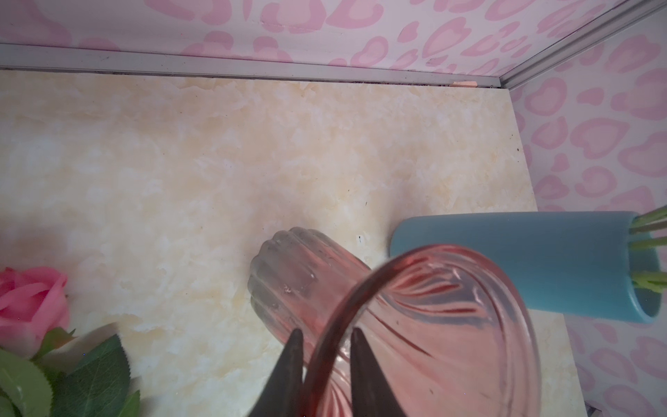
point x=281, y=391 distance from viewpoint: 6 cm
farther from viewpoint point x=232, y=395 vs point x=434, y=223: point x=434, y=223
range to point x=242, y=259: 26 cm
